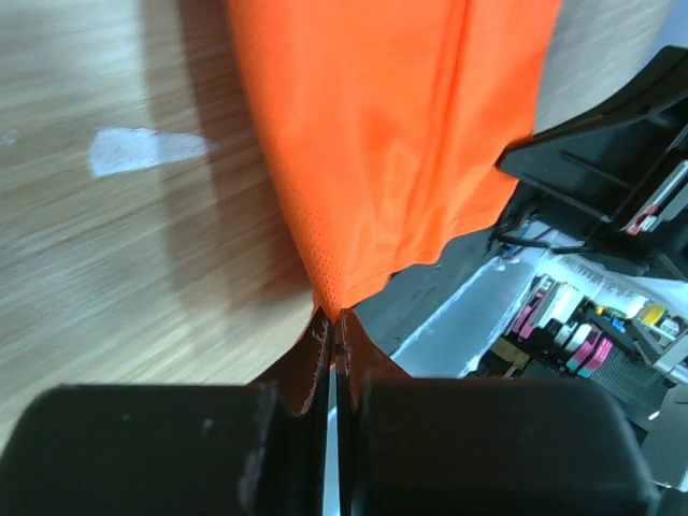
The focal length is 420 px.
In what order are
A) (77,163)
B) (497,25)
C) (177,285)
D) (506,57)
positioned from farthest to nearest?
1. (506,57)
2. (497,25)
3. (177,285)
4. (77,163)

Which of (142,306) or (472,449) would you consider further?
(142,306)

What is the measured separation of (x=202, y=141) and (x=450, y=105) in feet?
0.392

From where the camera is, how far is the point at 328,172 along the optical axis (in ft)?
0.469

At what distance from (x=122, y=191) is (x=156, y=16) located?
0.043m

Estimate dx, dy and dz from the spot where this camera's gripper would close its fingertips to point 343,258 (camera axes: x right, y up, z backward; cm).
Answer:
(0.3, 1.9, -1.3)

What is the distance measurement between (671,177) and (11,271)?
1.013ft

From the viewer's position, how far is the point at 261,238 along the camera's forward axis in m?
0.164

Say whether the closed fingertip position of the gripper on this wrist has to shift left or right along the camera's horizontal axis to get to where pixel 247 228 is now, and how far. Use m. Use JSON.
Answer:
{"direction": "left", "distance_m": 0.032}

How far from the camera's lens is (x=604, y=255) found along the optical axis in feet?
1.286

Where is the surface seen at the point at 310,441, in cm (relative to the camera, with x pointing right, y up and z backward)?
(-0.4, -2.1, -4.8)

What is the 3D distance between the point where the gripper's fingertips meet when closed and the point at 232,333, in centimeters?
5.8

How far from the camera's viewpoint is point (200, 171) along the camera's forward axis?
0.126m

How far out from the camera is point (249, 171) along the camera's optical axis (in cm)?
14.1

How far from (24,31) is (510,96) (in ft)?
0.756

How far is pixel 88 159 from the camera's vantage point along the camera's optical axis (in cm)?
10.0

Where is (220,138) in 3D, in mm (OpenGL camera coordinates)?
(-37, 36, -125)

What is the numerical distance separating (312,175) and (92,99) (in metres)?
0.063

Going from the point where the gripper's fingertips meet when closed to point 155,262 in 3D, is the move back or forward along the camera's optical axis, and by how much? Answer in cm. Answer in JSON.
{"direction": "back", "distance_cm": 1.9}

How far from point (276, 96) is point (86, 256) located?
0.067 metres

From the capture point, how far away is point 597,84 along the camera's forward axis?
0.439 m

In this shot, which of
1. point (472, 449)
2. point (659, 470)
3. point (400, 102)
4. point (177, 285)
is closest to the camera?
point (472, 449)

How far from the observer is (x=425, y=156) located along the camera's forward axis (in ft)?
0.658

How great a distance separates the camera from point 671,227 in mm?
359

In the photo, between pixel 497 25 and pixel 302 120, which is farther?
pixel 497 25

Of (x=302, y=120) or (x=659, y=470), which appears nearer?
(x=302, y=120)

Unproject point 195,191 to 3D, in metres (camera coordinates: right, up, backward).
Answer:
(-0.046, 0.021, -0.128)
